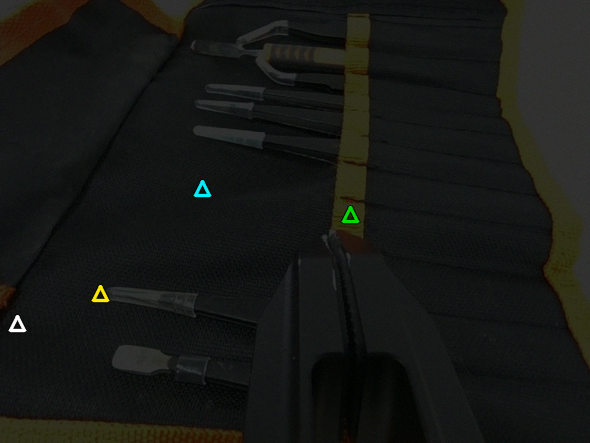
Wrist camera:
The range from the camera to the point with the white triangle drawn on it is 3.7 inches.
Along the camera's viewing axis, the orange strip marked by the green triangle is 4.4 inches out.
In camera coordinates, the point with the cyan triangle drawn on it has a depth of 4.9 inches.
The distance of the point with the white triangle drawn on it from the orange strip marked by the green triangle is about 3.8 inches.
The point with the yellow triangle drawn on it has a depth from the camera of 3.9 inches.
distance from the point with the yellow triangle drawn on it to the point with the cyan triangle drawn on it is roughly 1.8 inches
